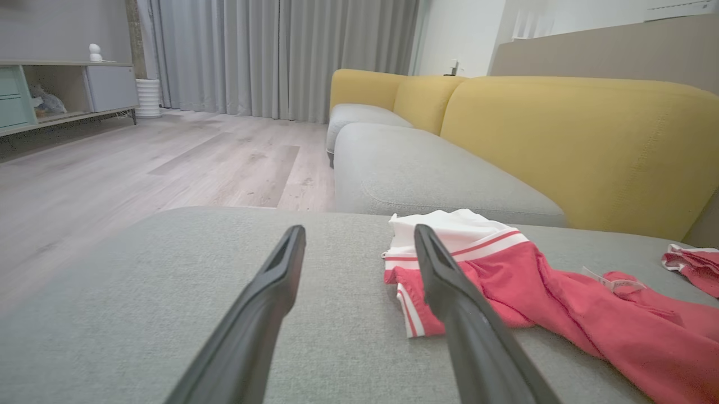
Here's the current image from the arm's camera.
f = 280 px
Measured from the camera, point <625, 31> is 0.91 m away.
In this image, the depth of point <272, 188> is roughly 1.45 m.
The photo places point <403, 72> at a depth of 3.45 m.
